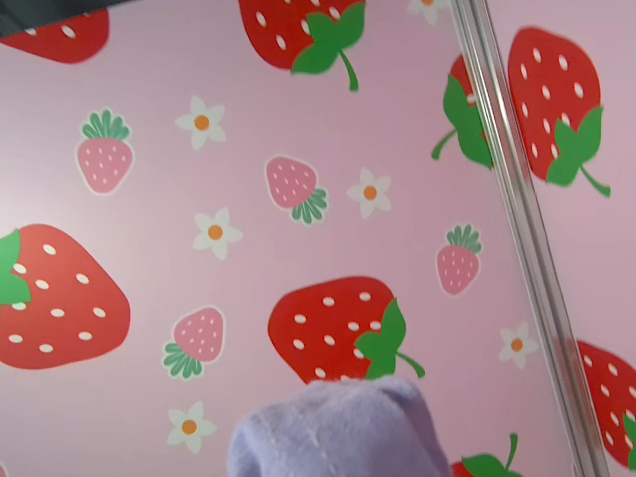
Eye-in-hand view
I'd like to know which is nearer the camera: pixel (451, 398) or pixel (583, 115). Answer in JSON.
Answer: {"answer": "pixel (583, 115)"}
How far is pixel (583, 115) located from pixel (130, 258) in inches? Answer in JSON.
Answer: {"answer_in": 22.3}
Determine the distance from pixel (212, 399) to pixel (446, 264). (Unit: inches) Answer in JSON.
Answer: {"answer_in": 14.3}
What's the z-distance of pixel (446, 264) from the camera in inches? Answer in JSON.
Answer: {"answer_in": 24.5}
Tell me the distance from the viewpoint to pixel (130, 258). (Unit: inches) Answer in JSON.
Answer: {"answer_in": 24.0}
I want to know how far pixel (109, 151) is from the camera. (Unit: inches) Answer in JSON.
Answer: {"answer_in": 24.3}
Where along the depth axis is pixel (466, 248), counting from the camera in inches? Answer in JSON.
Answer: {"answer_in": 24.6}
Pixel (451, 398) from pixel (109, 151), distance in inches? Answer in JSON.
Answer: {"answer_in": 21.6}
